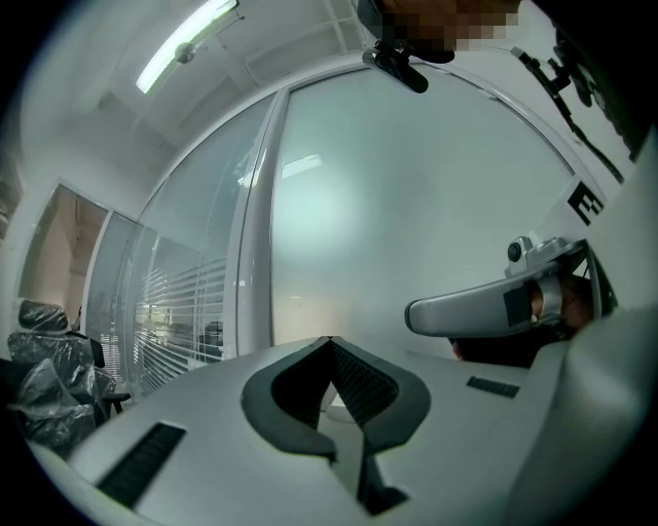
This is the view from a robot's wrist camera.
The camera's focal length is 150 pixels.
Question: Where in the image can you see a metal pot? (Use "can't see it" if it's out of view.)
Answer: can't see it

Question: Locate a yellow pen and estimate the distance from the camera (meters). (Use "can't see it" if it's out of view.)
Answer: can't see it

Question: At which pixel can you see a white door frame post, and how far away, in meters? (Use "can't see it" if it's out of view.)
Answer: (x=256, y=226), 0.268m

